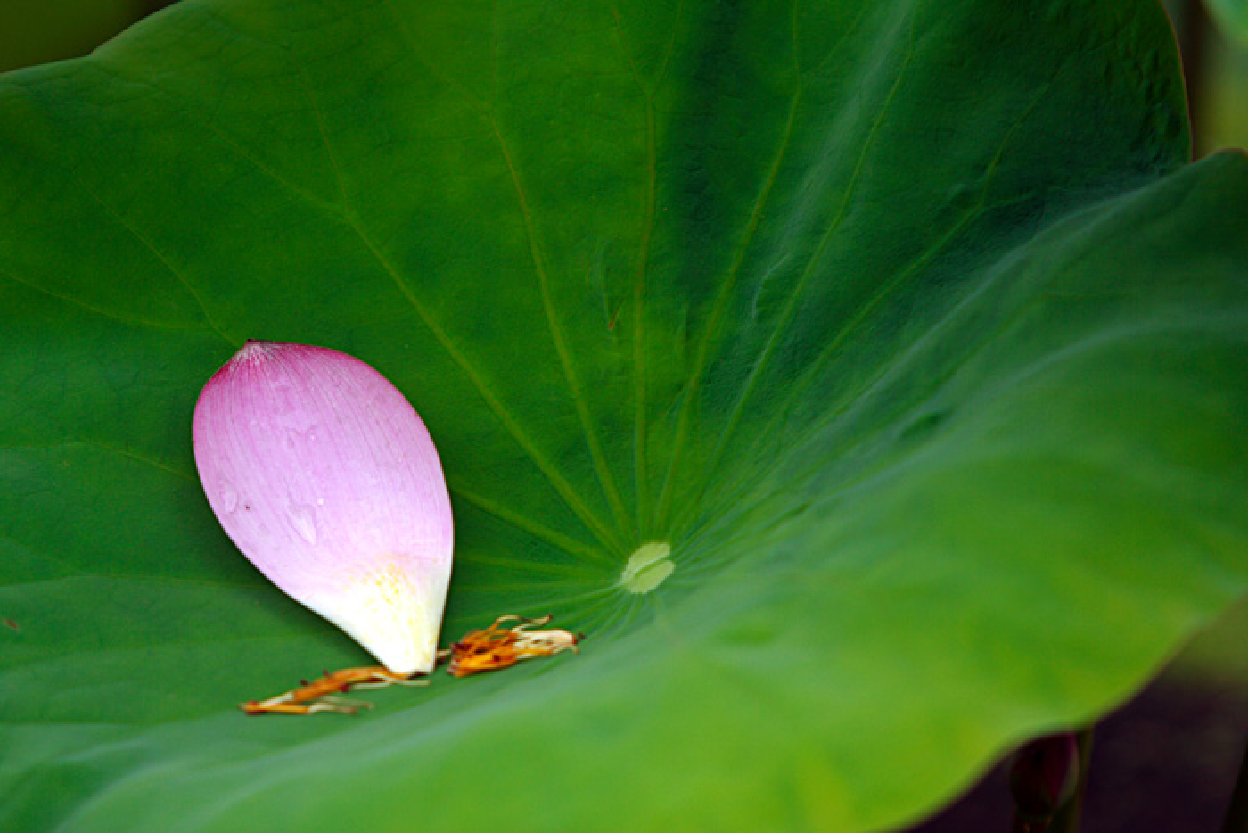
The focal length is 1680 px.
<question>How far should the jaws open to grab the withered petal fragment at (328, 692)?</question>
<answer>0.4 inches.</answer>
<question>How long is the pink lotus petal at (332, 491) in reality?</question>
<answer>3.7 inches.</answer>
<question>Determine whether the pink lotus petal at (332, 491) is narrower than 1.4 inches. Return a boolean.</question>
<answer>False</answer>
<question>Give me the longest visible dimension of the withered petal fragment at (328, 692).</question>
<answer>1.7 inches.</answer>
